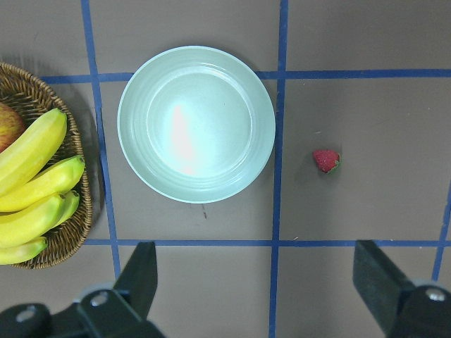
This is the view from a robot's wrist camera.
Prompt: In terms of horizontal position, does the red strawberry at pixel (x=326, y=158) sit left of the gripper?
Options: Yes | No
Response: No

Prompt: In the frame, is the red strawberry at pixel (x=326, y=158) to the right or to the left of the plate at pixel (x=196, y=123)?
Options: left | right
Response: right

